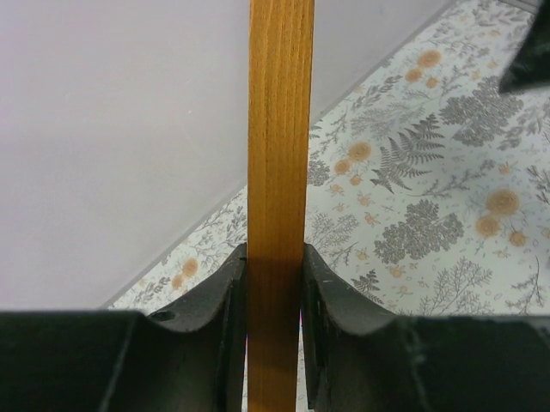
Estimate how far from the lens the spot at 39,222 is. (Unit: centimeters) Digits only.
56.0
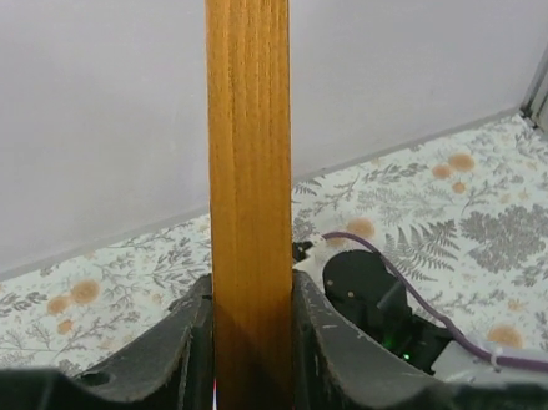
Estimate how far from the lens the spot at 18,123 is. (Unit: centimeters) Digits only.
56.6
